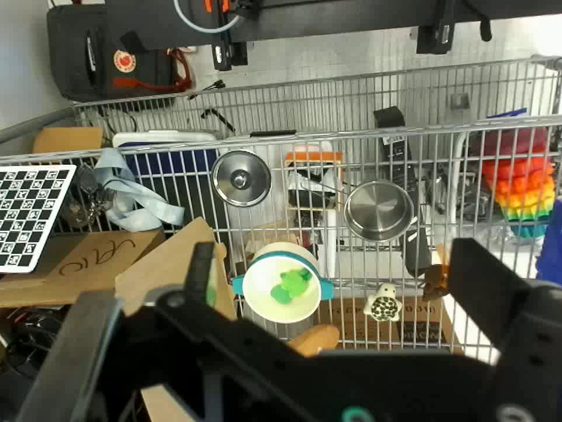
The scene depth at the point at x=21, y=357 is 63.8 cm.
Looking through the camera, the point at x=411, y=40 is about 123.1 cm away.
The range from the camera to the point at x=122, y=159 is 68.9 cm.
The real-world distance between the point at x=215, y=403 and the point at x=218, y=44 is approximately 73.4 cm.
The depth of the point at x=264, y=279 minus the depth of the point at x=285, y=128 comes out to -63.3 cm.
